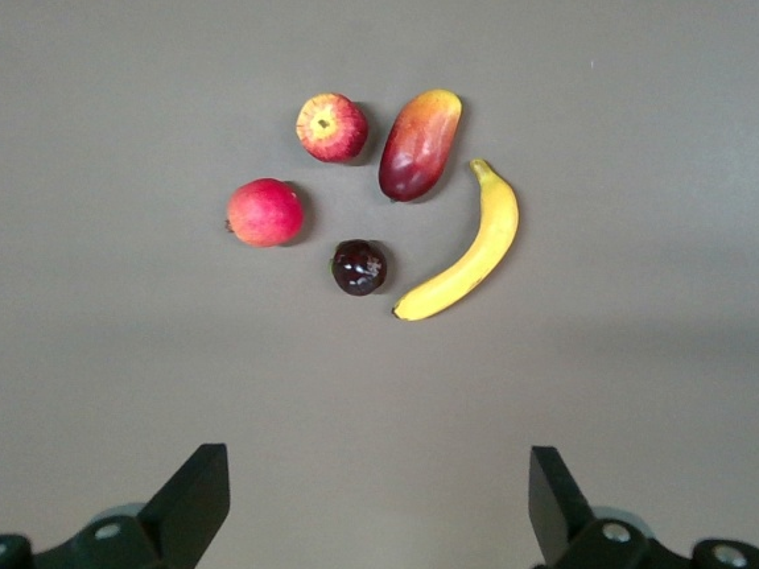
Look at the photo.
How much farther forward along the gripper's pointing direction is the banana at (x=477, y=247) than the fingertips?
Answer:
roughly 370 mm
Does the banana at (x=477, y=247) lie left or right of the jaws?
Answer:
right
